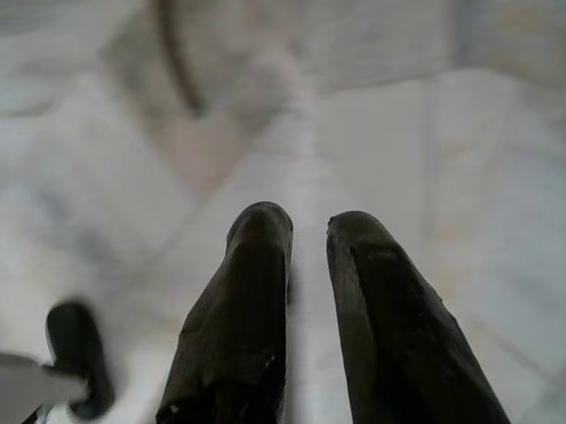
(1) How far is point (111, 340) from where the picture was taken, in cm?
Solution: The camera is 62.8 centimeters from point (111, 340).
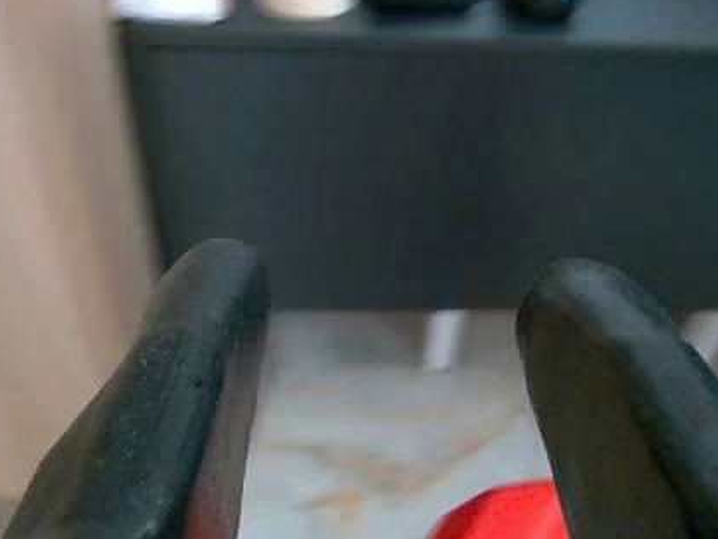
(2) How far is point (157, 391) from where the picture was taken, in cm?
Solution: The camera is 6.5 centimeters from point (157, 391).
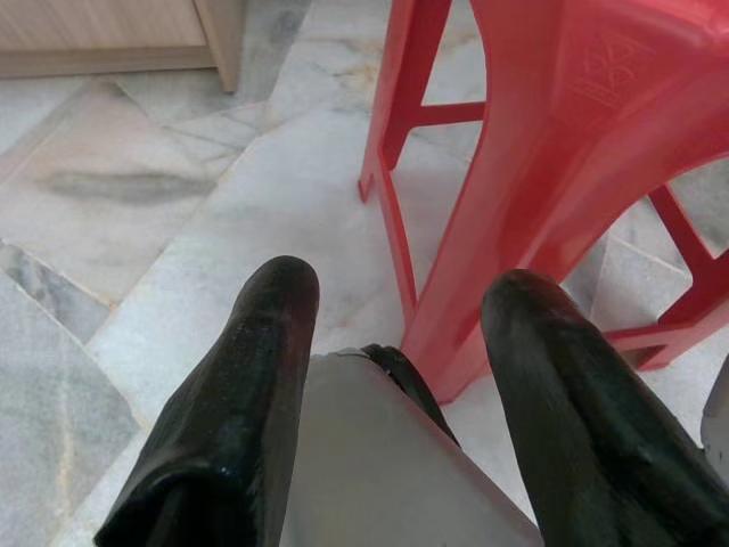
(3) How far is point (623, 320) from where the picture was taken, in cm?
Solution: The camera is 57.4 centimeters from point (623, 320).
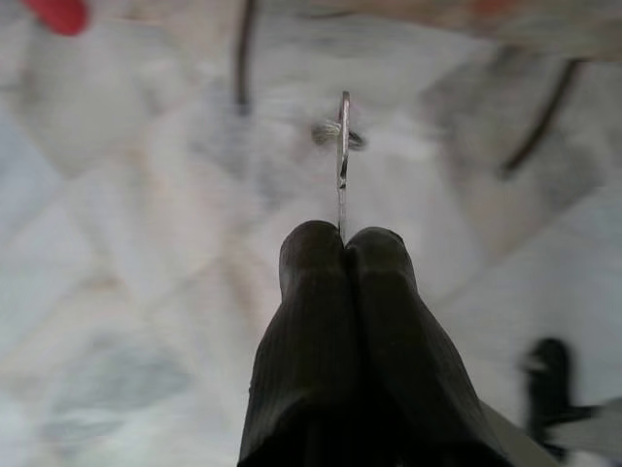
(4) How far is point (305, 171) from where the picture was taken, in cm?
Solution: The camera is 67.6 centimeters from point (305, 171).
